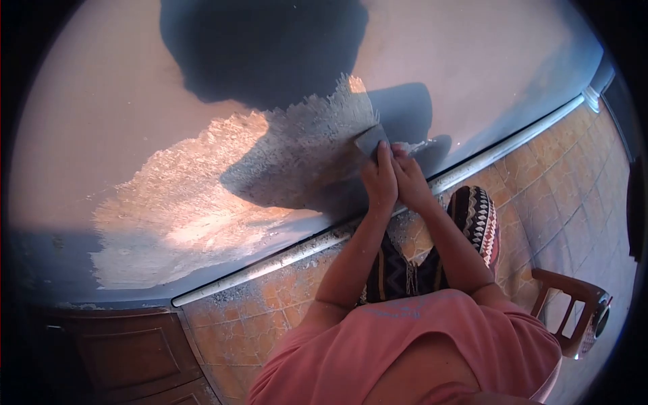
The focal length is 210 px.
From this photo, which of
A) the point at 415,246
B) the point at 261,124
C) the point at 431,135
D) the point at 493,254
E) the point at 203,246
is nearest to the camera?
the point at 261,124

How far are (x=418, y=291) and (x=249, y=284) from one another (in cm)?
82.7

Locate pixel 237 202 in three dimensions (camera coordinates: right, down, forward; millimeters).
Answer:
(-180, -12, 393)

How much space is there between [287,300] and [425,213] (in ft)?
2.55

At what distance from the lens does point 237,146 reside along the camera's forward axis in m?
0.26

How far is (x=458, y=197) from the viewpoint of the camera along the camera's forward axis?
38.8 cm

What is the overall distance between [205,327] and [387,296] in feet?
3.81

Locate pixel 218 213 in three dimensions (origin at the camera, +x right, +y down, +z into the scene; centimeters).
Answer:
(-22.6, 1.1, 39.3)

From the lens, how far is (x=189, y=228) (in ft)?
1.27

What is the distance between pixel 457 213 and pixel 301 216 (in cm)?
42.5

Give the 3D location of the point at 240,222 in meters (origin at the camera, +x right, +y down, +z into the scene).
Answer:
(-0.212, 0.034, 0.480)

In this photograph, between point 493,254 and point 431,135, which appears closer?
point 493,254

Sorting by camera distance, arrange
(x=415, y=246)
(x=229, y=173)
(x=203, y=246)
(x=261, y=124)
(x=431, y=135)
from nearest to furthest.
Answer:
(x=261, y=124), (x=229, y=173), (x=431, y=135), (x=203, y=246), (x=415, y=246)

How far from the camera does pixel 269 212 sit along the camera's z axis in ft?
1.62

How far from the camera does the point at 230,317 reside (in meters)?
0.95

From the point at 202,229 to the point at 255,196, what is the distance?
166mm

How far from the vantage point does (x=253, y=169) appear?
32.2cm

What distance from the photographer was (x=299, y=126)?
274mm

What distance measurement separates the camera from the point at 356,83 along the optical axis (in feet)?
0.75

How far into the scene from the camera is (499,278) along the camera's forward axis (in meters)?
0.61

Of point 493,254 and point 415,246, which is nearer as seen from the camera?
point 493,254

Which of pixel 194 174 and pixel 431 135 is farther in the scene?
pixel 431 135

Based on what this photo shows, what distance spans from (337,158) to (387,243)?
34.0cm
